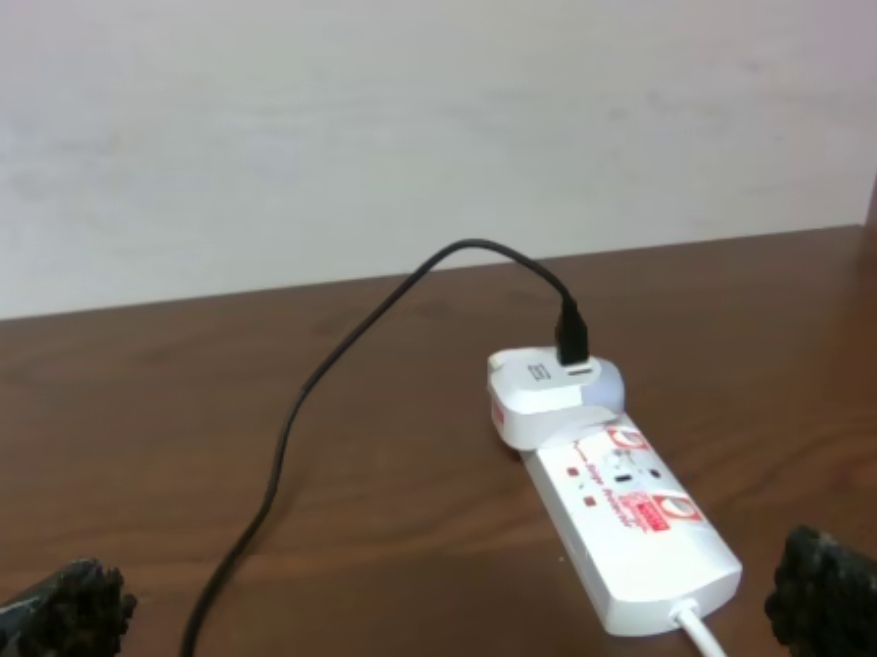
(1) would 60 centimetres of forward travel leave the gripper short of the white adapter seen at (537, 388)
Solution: No.
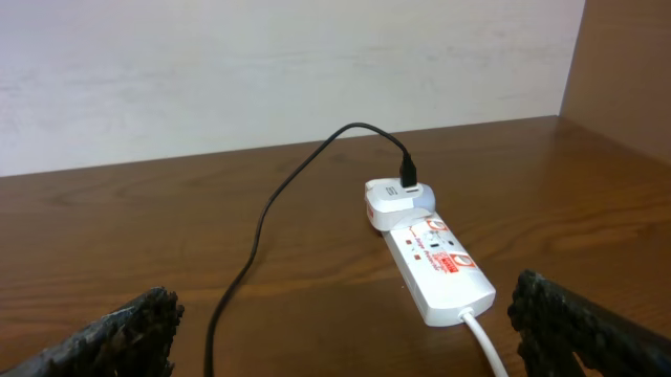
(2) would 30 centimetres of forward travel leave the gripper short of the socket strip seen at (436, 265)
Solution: No.
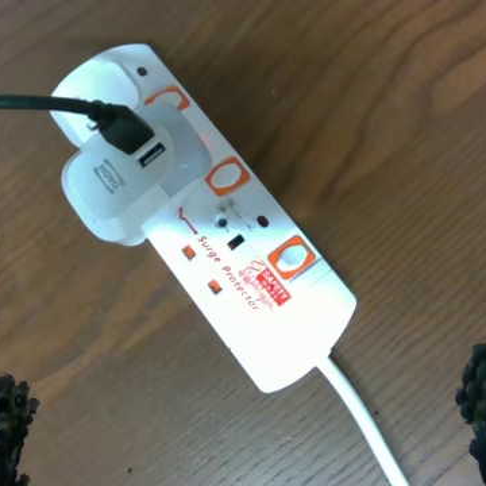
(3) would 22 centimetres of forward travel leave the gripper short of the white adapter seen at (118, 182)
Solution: No.
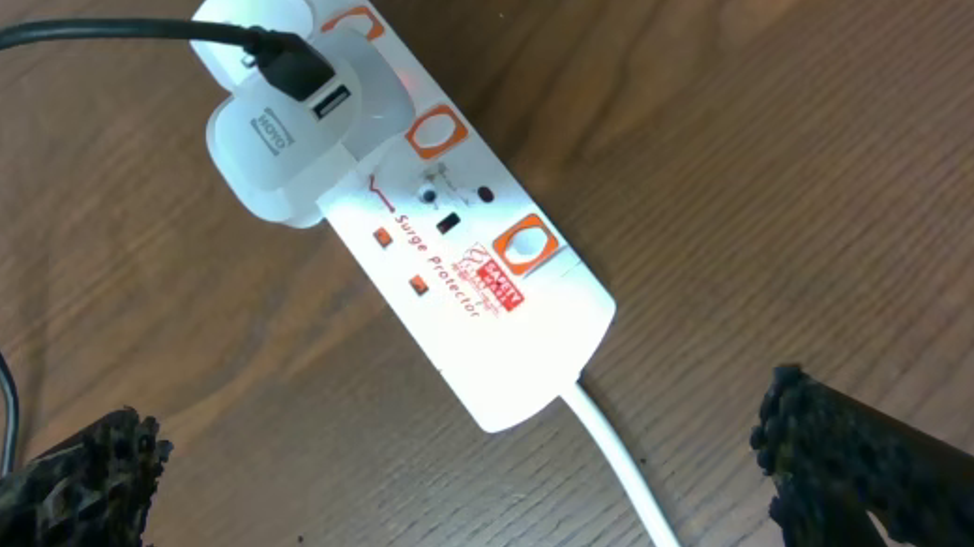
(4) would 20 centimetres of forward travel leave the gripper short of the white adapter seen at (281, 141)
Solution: No.
